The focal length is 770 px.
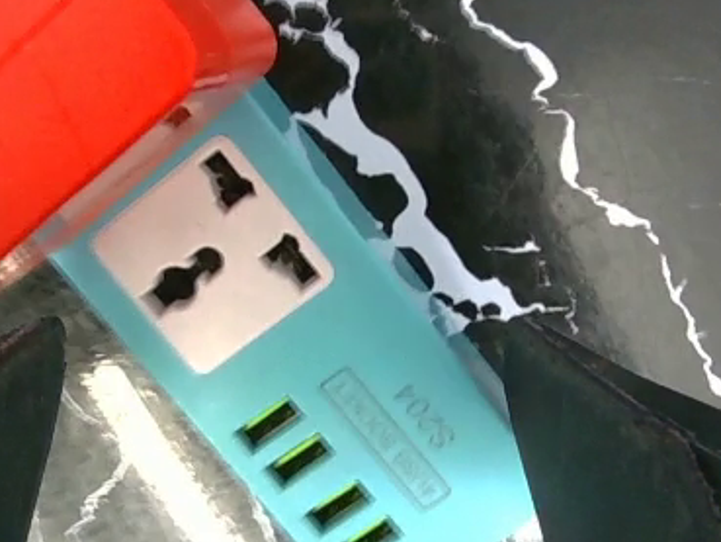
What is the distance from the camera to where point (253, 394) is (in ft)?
0.47

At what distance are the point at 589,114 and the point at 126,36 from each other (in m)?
0.11

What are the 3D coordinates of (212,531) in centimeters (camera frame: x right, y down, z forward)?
(-3.7, 6.4, 18.8)

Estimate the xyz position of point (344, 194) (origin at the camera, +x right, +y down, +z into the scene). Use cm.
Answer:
(-0.3, -1.4, 14.0)

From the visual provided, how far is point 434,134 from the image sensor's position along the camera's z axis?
0.16 meters

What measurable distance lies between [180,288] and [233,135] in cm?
3.0

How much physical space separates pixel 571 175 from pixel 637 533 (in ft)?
0.28

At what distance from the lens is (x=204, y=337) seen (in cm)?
13.8

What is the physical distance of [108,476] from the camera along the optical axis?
18.4cm

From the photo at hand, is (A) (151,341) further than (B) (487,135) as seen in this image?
No

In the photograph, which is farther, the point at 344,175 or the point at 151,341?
the point at 344,175

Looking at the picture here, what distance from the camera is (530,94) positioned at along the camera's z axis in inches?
6.35

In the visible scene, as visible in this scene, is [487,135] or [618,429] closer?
[618,429]

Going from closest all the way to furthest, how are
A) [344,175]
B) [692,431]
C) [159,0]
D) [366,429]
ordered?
1. [159,0]
2. [692,431]
3. [366,429]
4. [344,175]

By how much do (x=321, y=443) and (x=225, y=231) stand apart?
45 millimetres

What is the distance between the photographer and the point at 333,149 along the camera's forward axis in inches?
6.45

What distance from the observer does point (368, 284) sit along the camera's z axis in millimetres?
137

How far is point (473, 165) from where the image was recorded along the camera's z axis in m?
0.17

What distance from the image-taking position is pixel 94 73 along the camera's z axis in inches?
2.92

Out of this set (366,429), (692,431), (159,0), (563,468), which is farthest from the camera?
(366,429)

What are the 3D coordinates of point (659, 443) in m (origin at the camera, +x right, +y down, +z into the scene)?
(0.034, 0.020, 0.091)

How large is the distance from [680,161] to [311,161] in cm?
8.2

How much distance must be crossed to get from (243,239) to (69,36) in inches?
2.49
